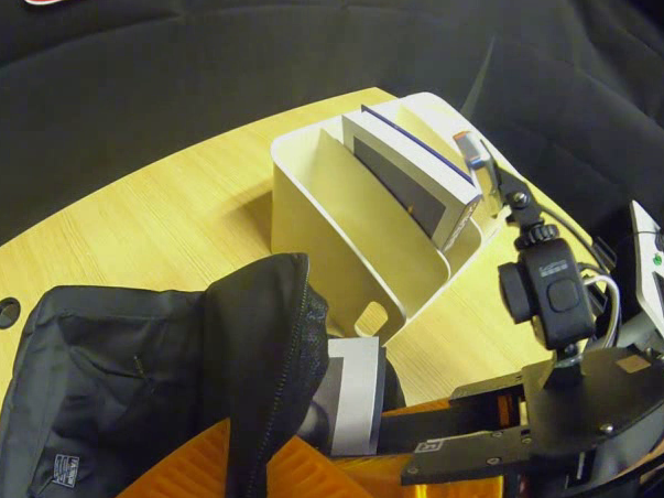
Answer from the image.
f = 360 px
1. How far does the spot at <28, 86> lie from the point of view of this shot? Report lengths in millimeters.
Roughly 244mm.
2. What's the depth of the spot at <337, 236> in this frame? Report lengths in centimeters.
Maybe 33.6cm.
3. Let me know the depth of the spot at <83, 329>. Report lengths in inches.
I'd say 11.2in.
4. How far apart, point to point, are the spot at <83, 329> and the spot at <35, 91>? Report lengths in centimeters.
My estimate is 32.4cm.
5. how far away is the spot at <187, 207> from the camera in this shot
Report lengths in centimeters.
Estimated at 50.3cm.
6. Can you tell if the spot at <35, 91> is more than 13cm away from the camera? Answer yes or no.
Yes
